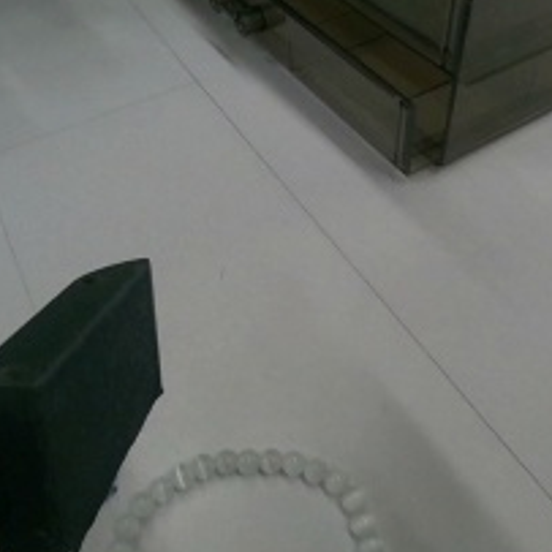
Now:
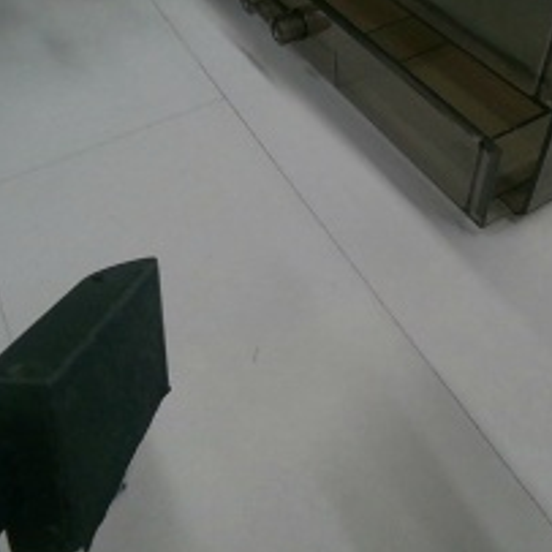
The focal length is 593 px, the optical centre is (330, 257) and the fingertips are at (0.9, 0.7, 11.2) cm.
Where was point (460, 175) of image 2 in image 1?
[388, 133]
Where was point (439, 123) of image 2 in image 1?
[370, 92]
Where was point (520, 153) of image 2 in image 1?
[437, 117]
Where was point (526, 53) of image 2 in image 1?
[431, 30]
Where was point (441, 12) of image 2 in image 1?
[371, 3]
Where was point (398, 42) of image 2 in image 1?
[343, 32]
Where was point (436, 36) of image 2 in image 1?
[374, 27]
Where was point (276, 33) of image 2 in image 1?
[239, 27]
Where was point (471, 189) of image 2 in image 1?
[397, 143]
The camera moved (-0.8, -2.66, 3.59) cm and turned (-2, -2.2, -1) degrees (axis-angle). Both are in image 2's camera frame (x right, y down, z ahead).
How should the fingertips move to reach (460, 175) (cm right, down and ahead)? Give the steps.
In image 1: (388, 133)
Lens distortion: small
With the camera's turn undone = (388, 133) rotated by (2, 2.2, 1) degrees = (414, 112)
Disparity in y = 112 - 175 = -63 px
Pixels from centre = 112 - 257 = -145 px
Depth = (focal length * move down - pixels from centre * move ahead) / disparity = (593 * (-2.66) - (-145) * 3.59) / (-63) = (-1577.38 - (-520.55)) / (-63) = -1056.83 / (-63) = 16.8 cm
Right of the camera = (x - centre x) * depth / focal length = (460 - 330) * 16.8 / 593 = 3.7 cm
Down from the camera = (y - centre y) * depth / focal length = (175 - 257) * 16.8 / 593 = -2.3 cm
From the fingertips = (right, down, depth) - fingertips = (3.7, -2.3, 16.8) - (0.9, 0.7, 11.2) = (2.8, -3.0, 5.6) cm
Between the fingers? no
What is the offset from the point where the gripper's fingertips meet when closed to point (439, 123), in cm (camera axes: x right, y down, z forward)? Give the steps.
In image 1: (370, 92)
Lens distortion: small
With the camera's turn undone = (370, 92) rotated by (2, 2.2, 1) degrees = (397, 70)
Disparity in y = 70 - 123 = -53 px
Pixels from centre = 70 - 257 = -187 px
Depth = (focal length * move down - pixels from centre * move ahead) / disparity = (593 * (-2.66) - (-187) * 3.59) / (-53) = (-1577.38 - (-671.33)) / (-53) = -906.05 / (-53) = 17.1 cm
Right of the camera = (x - centre x) * depth / focal length = (439 - 330) * 17.1 / 593 = 3.1 cm
Down from the camera = (y - centre y) * depth / focal length = (123 - 257) * 17.1 / 593 = -3.9 cm
From the fingertips = (right, down, depth) - fingertips = (3.1, -3.9, 17.1) - (0.9, 0.7, 11.2) = (2.2, -4.6, 5.9) cm
Between the fingers? no
